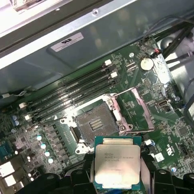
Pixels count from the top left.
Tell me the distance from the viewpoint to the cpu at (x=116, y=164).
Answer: 14.4 centimetres.
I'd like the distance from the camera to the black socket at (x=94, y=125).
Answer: 25.8 centimetres.
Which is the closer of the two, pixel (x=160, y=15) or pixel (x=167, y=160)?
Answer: Pixel (x=160, y=15).
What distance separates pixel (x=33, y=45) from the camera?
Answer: 11.4 centimetres.
